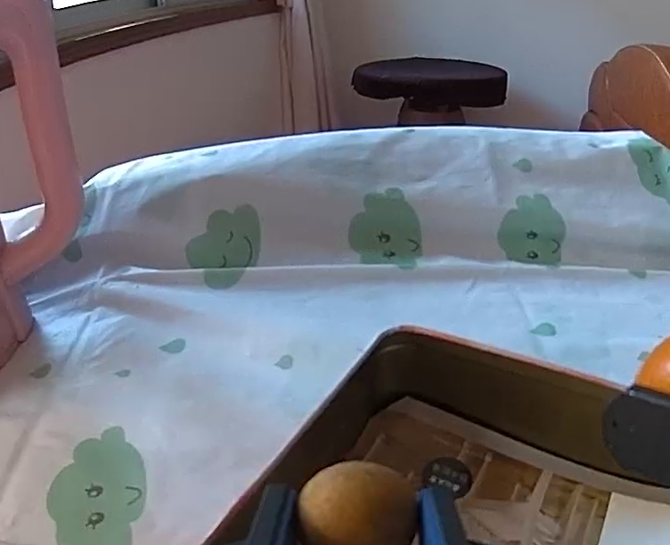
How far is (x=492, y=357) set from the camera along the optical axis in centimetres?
18.6

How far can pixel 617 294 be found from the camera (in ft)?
0.96

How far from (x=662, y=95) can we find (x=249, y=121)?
1447 millimetres

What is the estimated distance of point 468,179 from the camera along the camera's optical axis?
33.8 cm

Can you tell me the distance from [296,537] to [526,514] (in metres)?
0.11

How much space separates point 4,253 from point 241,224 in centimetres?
14.5

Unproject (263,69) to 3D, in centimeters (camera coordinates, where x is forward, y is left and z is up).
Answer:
(208.9, 29.0, 82.8)

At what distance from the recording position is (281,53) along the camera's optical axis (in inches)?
86.41

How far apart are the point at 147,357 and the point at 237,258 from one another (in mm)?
86

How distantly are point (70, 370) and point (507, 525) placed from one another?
224mm

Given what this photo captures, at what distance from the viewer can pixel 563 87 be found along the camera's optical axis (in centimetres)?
221.2

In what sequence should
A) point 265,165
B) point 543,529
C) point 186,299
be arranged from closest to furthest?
point 543,529 < point 186,299 < point 265,165

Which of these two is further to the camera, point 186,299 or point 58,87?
point 186,299

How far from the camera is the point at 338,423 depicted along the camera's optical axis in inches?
7.05

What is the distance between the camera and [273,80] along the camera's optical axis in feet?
7.13

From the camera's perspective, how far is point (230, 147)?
1.217 ft

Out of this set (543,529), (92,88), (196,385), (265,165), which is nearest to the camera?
(543,529)

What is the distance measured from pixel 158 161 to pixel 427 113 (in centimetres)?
178.5

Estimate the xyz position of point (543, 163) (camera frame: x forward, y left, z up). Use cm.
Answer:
(34.5, -13.9, 7.7)

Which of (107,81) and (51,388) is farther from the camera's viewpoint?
(107,81)

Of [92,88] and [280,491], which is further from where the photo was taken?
[92,88]

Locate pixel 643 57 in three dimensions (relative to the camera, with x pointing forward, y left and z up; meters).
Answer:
(1.323, -0.875, 0.666)

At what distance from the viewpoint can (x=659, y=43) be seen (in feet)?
6.40
